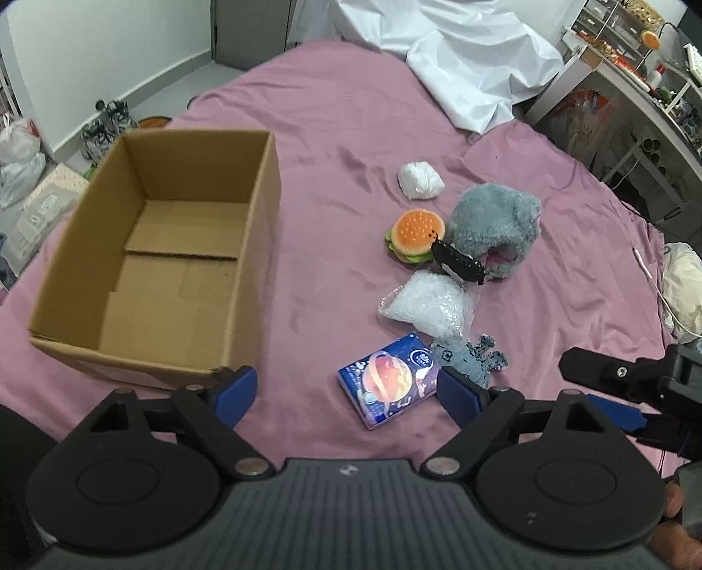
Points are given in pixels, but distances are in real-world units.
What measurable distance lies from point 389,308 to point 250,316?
117mm

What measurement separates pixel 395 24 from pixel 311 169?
490 mm

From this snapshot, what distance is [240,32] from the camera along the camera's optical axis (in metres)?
1.048

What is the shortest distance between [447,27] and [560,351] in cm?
70.7

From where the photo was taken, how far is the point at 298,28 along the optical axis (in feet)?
2.064

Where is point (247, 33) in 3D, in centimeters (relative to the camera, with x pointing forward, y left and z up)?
(104.6, 44.2, 113.9)

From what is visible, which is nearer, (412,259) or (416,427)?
(416,427)

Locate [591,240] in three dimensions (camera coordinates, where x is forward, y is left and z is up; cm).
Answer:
(39.2, -37.1, 8.0)

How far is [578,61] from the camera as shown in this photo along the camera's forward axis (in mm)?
366

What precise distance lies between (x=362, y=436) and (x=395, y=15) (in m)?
0.768

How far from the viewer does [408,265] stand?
305mm

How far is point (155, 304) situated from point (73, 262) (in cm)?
8.5

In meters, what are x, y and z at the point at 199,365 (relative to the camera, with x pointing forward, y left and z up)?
(0.236, 0.118, -0.057)

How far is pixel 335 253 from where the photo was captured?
0.989ft

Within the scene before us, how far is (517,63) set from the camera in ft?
1.654

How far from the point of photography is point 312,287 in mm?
284

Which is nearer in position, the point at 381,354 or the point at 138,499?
the point at 138,499

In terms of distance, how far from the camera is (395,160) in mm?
372

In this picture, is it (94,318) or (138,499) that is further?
(94,318)

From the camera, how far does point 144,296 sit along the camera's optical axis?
252mm

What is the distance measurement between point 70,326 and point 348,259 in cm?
25.0

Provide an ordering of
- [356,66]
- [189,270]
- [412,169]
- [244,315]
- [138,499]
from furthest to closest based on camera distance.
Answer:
1. [356,66]
2. [412,169]
3. [189,270]
4. [244,315]
5. [138,499]

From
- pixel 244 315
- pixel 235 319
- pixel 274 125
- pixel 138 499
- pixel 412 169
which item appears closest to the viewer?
pixel 138 499
